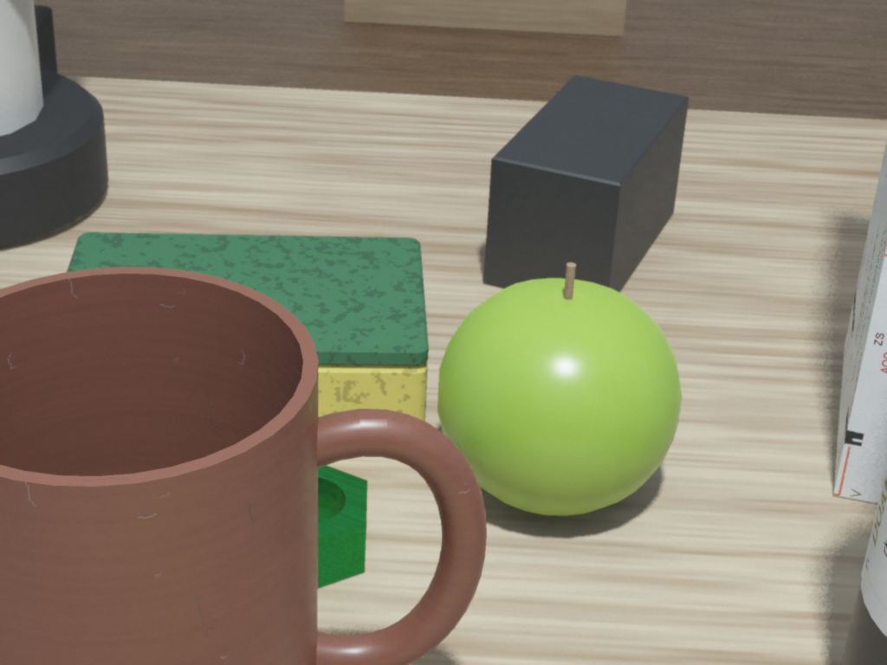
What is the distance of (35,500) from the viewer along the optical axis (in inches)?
10.67

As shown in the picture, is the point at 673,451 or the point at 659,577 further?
the point at 673,451

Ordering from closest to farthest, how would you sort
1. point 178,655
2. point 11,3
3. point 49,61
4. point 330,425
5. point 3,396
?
point 178,655 < point 330,425 < point 3,396 < point 11,3 < point 49,61

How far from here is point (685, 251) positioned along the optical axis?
22.88 inches

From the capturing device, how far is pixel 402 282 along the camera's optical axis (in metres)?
0.481

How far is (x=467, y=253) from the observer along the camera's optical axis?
1.877 feet

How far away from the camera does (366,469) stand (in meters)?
0.452

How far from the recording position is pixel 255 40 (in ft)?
8.721

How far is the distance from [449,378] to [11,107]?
23.1 centimetres

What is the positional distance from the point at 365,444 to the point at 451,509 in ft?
0.083

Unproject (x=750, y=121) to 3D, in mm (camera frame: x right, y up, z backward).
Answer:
(138, 95, -694)

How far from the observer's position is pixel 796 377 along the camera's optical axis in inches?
19.95

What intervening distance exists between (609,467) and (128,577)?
162 millimetres

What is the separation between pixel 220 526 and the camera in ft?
0.931

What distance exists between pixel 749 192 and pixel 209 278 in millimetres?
345

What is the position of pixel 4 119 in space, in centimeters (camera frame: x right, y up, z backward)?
(-15.9, 7.7, -55.8)

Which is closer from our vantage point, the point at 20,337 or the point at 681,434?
the point at 20,337
